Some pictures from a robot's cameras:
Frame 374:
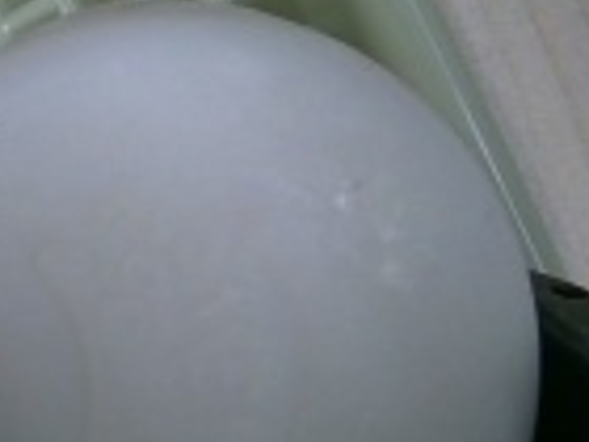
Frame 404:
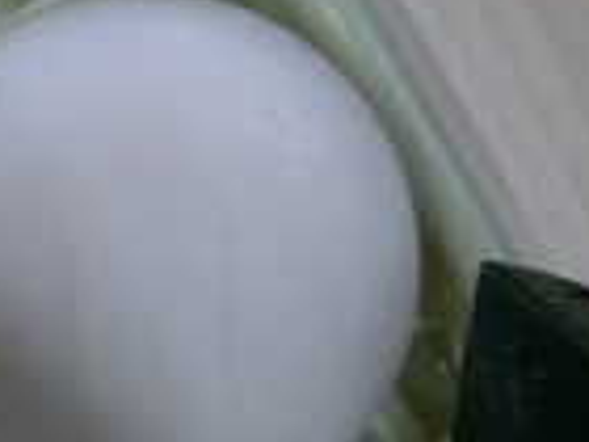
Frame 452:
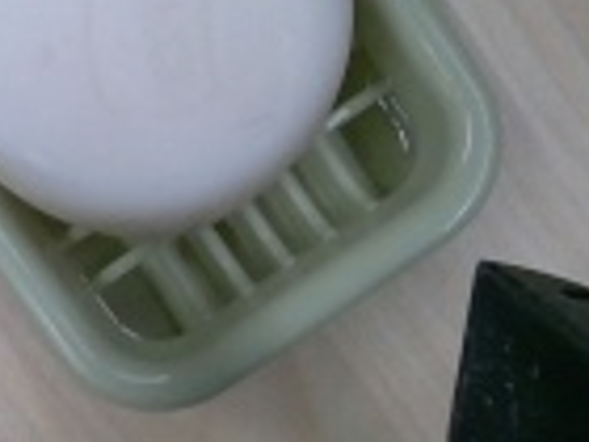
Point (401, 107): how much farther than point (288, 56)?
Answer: 3.5 cm
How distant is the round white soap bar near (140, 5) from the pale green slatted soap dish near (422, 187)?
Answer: 6.0 cm
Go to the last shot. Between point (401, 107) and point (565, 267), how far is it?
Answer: 5.4 cm
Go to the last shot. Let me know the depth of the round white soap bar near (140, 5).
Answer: 13.3 cm
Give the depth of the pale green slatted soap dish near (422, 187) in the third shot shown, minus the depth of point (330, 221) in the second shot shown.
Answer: 6.2 cm
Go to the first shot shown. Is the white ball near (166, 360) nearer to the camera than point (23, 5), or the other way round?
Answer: the white ball near (166, 360)
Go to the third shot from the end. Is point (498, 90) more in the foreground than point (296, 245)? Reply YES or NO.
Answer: NO
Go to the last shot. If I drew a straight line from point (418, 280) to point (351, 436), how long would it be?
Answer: 3.4 cm
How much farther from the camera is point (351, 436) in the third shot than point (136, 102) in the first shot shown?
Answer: 12.5 cm
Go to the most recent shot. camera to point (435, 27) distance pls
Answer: 16.1 cm
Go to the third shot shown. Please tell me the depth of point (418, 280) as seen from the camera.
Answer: 19.6 cm
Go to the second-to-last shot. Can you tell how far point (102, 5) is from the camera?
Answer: 10.0 cm
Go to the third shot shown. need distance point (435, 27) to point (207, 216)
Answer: 5.1 cm
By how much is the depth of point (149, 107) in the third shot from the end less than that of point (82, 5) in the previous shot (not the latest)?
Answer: 3.0 cm
